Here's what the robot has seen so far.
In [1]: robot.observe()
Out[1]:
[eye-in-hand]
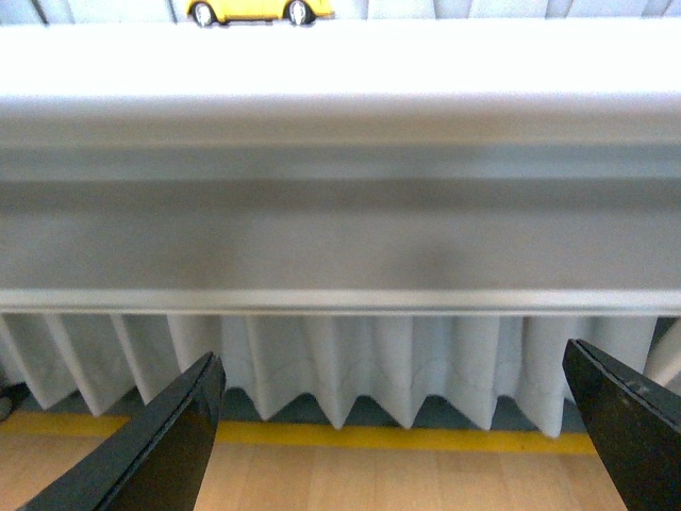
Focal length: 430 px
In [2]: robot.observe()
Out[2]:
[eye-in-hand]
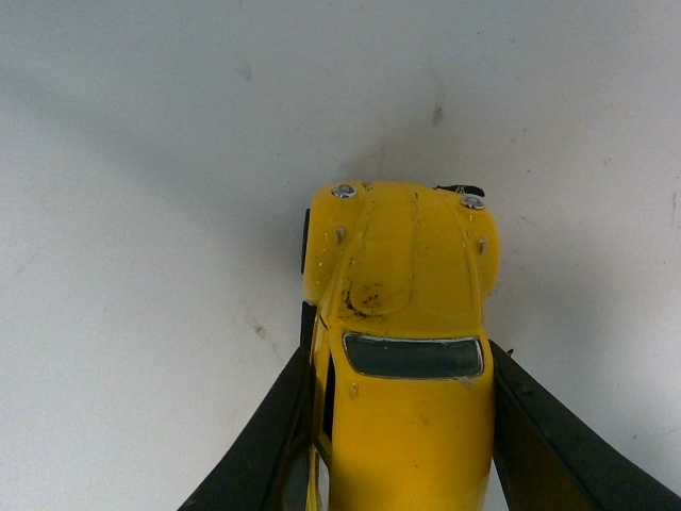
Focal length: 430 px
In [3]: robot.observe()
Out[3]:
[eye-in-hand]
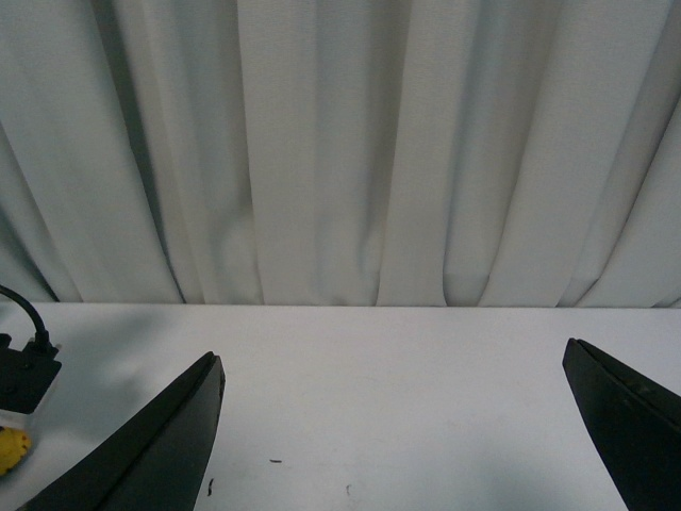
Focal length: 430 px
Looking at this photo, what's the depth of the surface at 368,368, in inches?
About 17.7 inches
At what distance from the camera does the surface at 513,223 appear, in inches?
About 17.5 inches
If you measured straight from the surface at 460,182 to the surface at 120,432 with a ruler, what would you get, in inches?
About 16.1 inches
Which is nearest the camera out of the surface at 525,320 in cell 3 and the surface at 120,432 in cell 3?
The surface at 120,432 in cell 3
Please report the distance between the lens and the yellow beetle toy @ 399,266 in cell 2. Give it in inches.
About 3.3 inches
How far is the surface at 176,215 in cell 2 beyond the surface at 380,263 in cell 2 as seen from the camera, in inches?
About 0.9 inches
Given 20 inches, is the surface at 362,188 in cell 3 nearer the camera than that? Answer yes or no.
Yes
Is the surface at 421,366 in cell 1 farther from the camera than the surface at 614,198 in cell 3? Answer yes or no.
Yes
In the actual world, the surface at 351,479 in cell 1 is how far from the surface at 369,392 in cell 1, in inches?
About 5.9 inches
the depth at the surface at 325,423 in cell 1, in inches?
About 31.2 inches
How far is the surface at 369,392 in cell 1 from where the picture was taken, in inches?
About 30.8 inches
